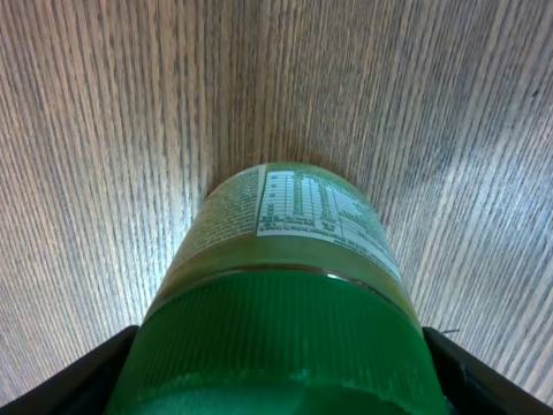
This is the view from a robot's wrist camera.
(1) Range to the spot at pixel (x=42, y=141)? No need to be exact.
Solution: The spot at pixel (x=42, y=141) sits about 131 mm away.
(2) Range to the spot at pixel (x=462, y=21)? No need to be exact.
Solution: The spot at pixel (x=462, y=21) sits about 105 mm away.
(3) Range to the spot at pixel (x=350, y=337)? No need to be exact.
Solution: The spot at pixel (x=350, y=337) sits about 62 mm away.
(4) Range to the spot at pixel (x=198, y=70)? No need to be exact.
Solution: The spot at pixel (x=198, y=70) sits about 116 mm away.
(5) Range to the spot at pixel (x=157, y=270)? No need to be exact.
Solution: The spot at pixel (x=157, y=270) sits about 154 mm away.
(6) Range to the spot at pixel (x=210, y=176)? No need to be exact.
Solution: The spot at pixel (x=210, y=176) sits about 133 mm away.
